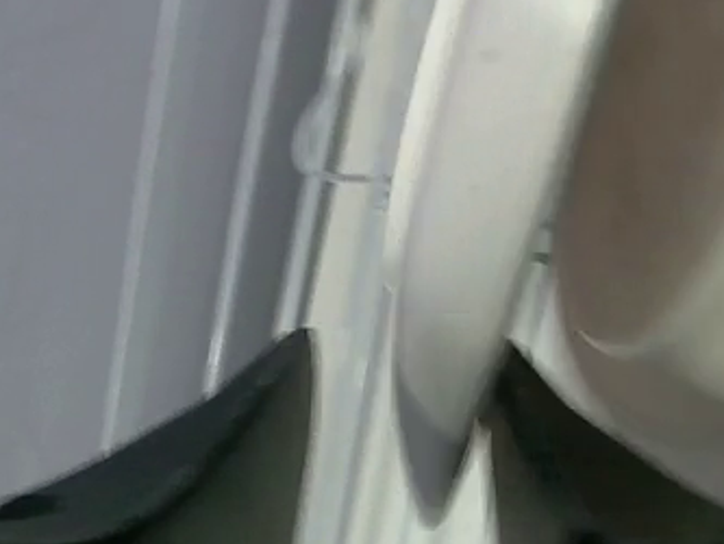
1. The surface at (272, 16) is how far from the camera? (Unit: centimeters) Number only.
34.3
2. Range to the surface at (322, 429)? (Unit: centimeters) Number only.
35.5
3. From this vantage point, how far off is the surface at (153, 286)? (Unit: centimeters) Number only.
35.0
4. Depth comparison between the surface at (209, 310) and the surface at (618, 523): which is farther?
surface at (209, 310)
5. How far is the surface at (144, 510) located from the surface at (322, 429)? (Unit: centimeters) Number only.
28.3
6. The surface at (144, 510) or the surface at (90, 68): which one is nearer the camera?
surface at (144, 510)
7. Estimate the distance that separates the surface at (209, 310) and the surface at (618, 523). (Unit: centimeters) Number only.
31.4
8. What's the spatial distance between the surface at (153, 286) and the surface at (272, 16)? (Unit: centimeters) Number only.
11.9
